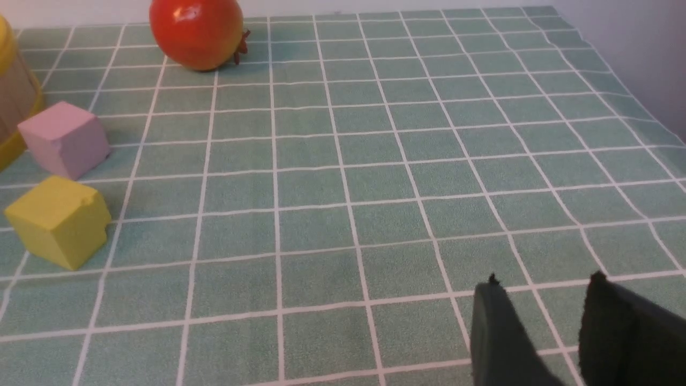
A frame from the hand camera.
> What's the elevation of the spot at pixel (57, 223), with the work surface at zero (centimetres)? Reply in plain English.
Its height is 3.4 centimetres.
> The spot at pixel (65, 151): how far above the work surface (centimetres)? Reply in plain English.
Its height is 2.3 centimetres.
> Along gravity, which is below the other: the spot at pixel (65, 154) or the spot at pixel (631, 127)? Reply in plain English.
It's the spot at pixel (631, 127).
